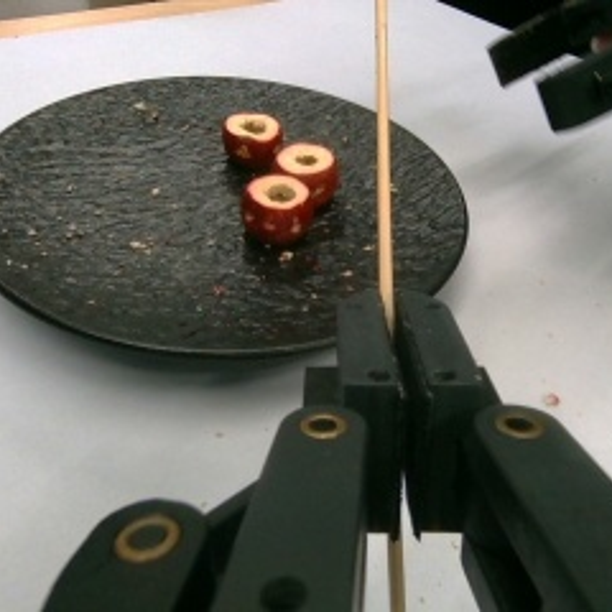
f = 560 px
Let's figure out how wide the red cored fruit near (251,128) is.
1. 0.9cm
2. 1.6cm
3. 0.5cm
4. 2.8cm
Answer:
4.
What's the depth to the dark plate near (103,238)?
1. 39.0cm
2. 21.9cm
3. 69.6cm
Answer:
2.
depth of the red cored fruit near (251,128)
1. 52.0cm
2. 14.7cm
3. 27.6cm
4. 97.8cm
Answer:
3.
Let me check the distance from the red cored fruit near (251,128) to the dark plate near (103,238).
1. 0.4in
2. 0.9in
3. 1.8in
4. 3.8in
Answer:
4.
